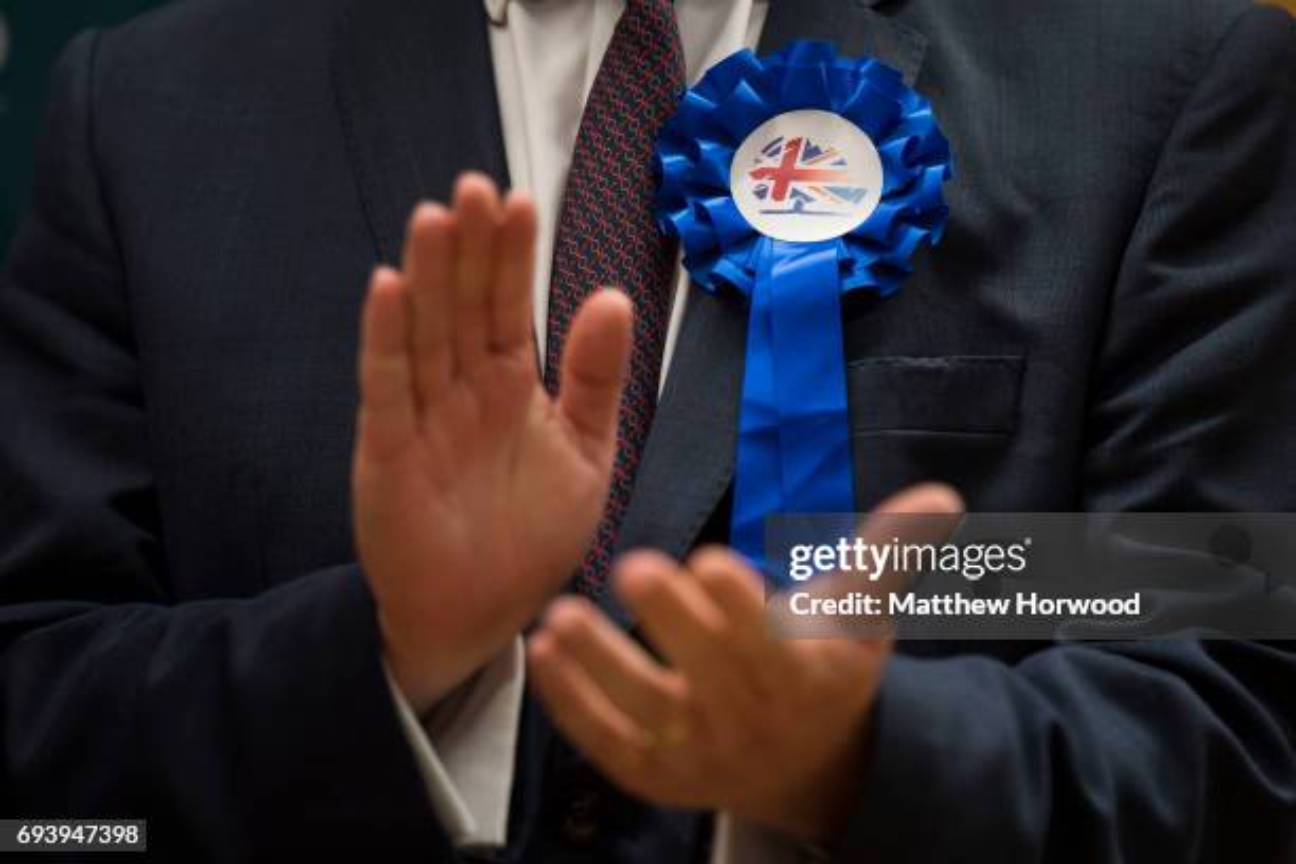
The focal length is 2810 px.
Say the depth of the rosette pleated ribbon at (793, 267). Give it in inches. 38.2 inches, roughly.
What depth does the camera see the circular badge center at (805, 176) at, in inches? 38.8 inches, roughly.
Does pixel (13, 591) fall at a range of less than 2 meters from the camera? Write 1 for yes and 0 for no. 1
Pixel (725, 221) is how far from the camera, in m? Roughly 0.973 meters from the viewpoint.
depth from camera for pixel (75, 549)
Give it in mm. Around 988 millimeters.
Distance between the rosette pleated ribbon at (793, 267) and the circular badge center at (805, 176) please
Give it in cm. Around 3.7 centimeters, point to point.
